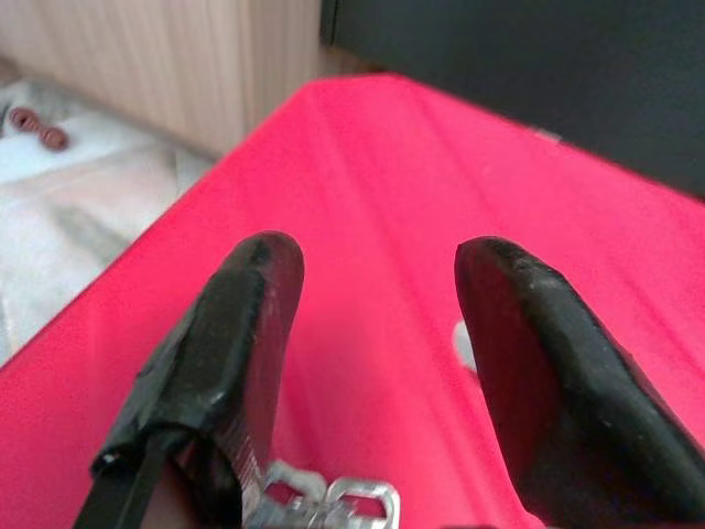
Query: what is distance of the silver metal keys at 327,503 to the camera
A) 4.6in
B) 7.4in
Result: A) 4.6in
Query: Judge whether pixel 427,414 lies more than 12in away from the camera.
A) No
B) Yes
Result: A) No
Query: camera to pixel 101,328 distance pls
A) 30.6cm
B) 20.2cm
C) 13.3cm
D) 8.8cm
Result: C) 13.3cm
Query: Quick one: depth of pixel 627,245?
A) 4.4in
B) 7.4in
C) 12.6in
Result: B) 7.4in
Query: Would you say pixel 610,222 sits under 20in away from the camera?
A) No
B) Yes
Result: B) Yes
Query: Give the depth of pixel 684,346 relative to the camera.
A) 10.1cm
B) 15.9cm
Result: B) 15.9cm
